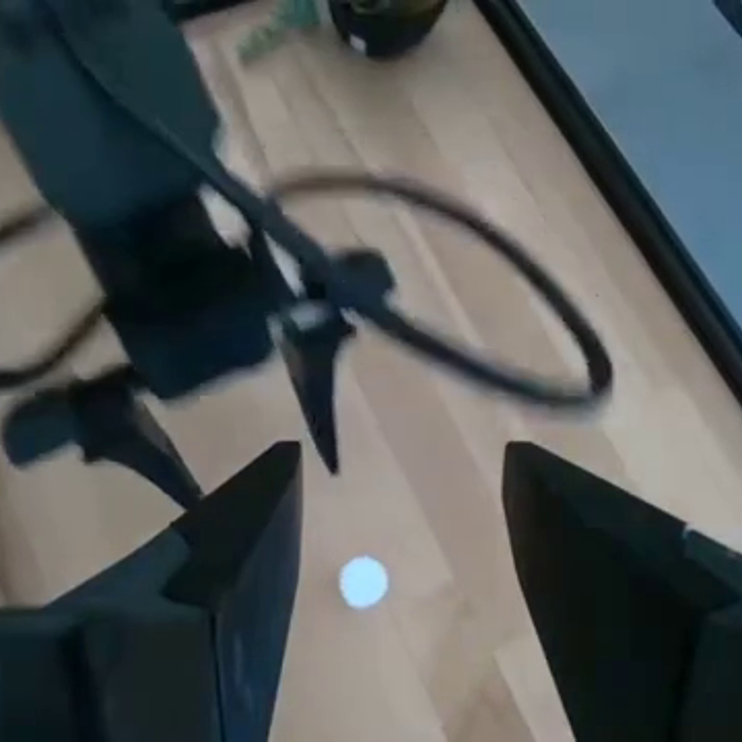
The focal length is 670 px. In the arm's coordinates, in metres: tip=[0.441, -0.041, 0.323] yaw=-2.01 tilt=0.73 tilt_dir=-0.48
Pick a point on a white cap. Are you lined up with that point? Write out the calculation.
White cap: at (365, 584)
Going straight down, the gripper lands at: (331, 585)
Offset right in the image ≈ 0.022 m
Offset up in the image ≈ 0.000 m
Image right, in the arm's axes = (cos(yaw), sin(yaw)) = (cos(-2.01), sin(-2.01)) = (-0.425, -0.905)
Image up, in the arm's axes = (-sin(yaw), cos(yaw)) = (0.905, -0.425)
Move = offset right × image right + offset up × image up = 0.022 × (-0.425, -0.905) + 0.000 × (0.905, -0.425) = (-0.009, -0.020) m
New position = tip + move = (0.441, -0.041) + (-0.009, -0.020) = (0.432, -0.061) m
Length of the move = √((-0.009)² + (-0.020)²) = 0.022 m
Lined up (within 0.02 m)? 0.022 ≥ 0.02, so no
